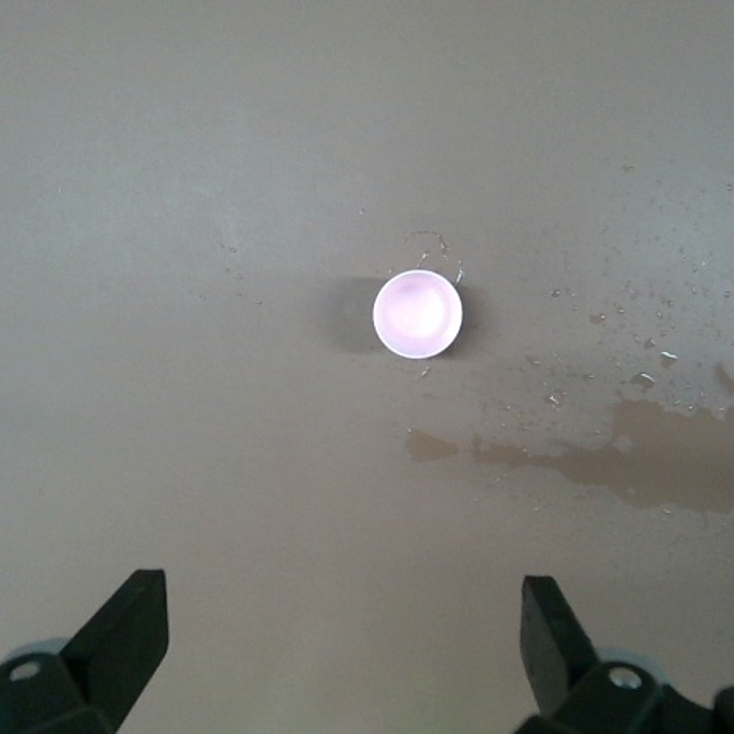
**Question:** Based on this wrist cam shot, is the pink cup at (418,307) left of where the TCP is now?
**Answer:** nope

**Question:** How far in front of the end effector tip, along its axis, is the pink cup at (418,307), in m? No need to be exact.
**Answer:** approx. 0.40 metres

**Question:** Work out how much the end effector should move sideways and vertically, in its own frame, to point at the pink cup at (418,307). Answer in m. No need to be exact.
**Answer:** right by 0.04 metres, up by 0.09 metres

